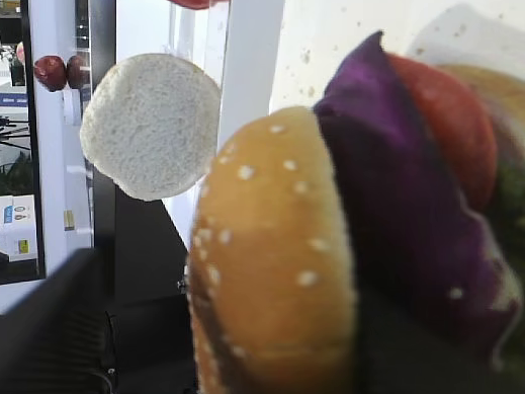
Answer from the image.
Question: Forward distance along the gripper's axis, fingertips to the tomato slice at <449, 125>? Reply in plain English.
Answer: The gripper's remaining advance to be level with the tomato slice at <449, 125> is 0.7 centimetres.

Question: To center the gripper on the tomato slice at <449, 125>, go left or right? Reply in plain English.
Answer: With the gripper as reference, the tomato slice at <449, 125> sits to the right.

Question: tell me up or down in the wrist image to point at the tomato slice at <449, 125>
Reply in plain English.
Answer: Aiming the end effector at the tomato slice at <449, 125> requires, in the camera image, a move up.

